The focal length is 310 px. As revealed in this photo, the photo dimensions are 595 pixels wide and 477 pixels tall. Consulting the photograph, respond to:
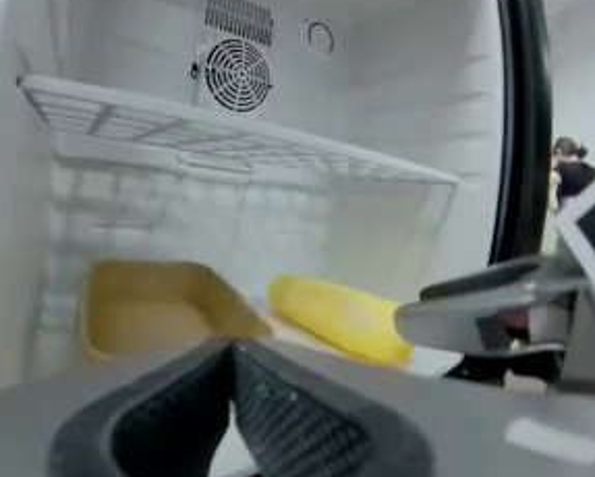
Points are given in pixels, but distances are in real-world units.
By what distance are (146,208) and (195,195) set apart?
5.6 cm

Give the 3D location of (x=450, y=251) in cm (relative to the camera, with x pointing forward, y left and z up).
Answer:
(32.4, -15.9, -1.7)

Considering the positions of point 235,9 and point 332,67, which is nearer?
point 235,9

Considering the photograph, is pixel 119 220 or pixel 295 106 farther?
pixel 295 106

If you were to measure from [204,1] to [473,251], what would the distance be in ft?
1.252

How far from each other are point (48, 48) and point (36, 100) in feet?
0.154

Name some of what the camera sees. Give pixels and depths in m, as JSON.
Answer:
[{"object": "corn", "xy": [341, 318], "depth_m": 0.287}, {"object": "tray", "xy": [144, 310], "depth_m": 0.263}]

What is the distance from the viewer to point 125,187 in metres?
0.263

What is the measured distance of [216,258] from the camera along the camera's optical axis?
13.59 inches

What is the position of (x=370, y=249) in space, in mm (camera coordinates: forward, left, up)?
(397, -90, -15)

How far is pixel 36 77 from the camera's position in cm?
8.0

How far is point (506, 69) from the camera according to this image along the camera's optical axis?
0.909 feet

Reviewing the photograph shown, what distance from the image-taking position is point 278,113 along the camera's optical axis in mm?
353

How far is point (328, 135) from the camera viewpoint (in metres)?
0.411

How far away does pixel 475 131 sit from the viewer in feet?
0.977

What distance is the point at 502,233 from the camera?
302mm

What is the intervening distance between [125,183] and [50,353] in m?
0.164
